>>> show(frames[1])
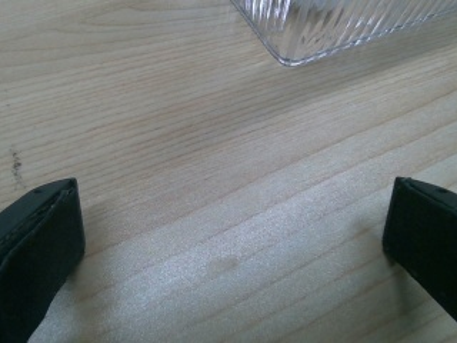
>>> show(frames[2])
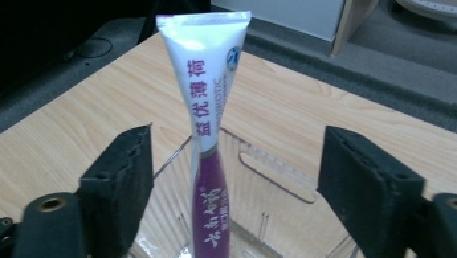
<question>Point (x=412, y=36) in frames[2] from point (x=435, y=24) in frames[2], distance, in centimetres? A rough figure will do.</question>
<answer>about 18 cm</answer>
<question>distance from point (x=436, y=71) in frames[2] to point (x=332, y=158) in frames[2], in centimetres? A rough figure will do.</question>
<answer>about 148 cm</answer>
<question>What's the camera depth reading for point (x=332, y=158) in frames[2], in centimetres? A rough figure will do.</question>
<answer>about 9 cm</answer>
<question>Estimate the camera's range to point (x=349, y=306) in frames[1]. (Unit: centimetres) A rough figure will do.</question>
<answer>about 10 cm</answer>
